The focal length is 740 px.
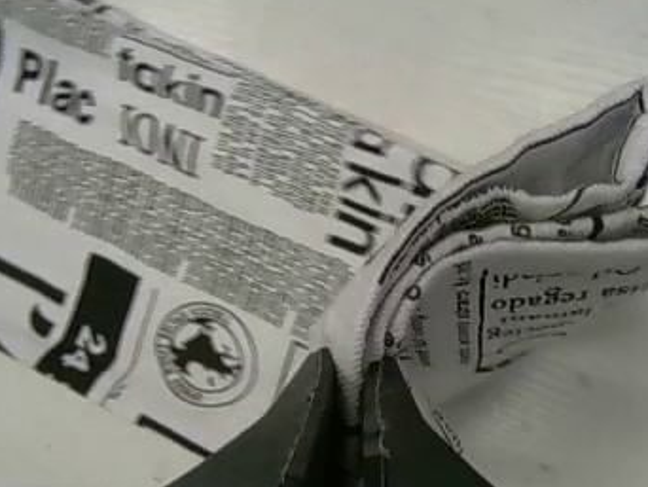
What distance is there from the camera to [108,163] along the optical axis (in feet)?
1.131

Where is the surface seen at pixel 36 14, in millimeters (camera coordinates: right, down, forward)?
(-131, -104, 357)

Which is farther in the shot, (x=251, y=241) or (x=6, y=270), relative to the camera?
(x=6, y=270)

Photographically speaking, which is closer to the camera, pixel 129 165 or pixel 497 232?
pixel 497 232

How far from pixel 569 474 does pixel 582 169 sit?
159 millimetres

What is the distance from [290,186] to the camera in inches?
12.08

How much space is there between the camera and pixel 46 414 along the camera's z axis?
1.228 ft

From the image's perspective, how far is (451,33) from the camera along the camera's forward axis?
28.1 cm

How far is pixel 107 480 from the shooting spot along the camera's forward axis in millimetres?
360

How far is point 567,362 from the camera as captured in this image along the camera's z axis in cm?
26.3

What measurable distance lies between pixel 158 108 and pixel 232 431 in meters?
0.144

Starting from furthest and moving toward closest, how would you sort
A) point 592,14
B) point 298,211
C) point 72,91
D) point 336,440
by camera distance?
point 72,91 → point 298,211 → point 592,14 → point 336,440

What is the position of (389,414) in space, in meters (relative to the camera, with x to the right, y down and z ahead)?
(0.009, 0.024, 0.104)

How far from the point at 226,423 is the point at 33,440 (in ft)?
0.386

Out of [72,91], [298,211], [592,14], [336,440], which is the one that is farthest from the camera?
[72,91]

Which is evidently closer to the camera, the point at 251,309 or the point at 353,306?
the point at 353,306

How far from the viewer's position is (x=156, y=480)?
13.66 inches

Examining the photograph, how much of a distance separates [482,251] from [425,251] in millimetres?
11

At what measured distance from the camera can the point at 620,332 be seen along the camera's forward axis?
0.838ft

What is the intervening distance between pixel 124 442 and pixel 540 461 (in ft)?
0.644

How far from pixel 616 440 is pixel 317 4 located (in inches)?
8.00

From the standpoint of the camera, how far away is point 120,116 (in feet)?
1.117

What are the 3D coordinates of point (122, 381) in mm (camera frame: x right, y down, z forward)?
(-94, 65, 351)
